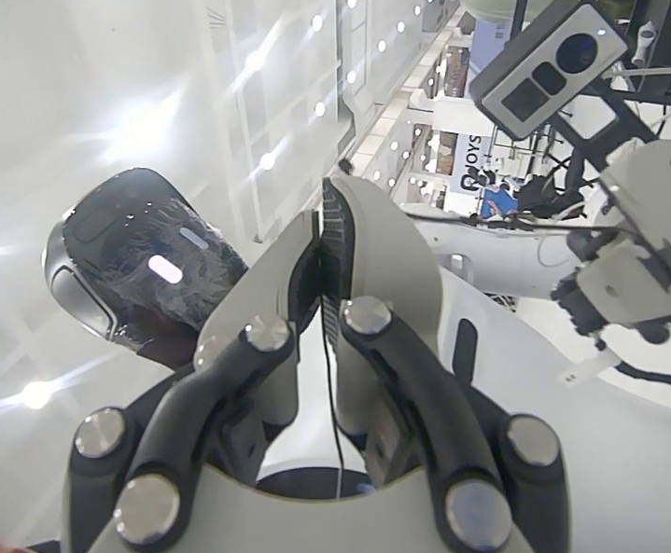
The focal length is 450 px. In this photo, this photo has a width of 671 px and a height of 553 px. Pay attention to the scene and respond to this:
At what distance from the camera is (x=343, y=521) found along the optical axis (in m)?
0.07

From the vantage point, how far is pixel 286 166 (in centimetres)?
599.6

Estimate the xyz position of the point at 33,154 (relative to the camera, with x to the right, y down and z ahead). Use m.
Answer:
(-2.402, -0.951, 3.259)

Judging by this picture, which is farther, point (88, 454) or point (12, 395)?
point (12, 395)

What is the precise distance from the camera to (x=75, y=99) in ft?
10.99

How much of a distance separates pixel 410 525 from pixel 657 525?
464mm

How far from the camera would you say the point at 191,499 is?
0.07 meters

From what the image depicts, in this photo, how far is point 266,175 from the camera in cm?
566.6

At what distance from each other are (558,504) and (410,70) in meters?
8.03

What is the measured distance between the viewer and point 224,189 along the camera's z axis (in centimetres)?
494.2

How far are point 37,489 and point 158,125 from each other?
3.61 m

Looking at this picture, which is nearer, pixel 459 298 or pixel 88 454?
pixel 88 454

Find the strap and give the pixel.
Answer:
(334, 407)

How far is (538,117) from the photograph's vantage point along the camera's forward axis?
217 mm

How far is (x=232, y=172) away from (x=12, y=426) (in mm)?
3236

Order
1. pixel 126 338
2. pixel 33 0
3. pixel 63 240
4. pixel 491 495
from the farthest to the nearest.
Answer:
pixel 33 0
pixel 126 338
pixel 63 240
pixel 491 495

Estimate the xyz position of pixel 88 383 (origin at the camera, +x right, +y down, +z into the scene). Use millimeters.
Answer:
(-2332, 1038, 4221)

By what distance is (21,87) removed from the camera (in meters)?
3.01
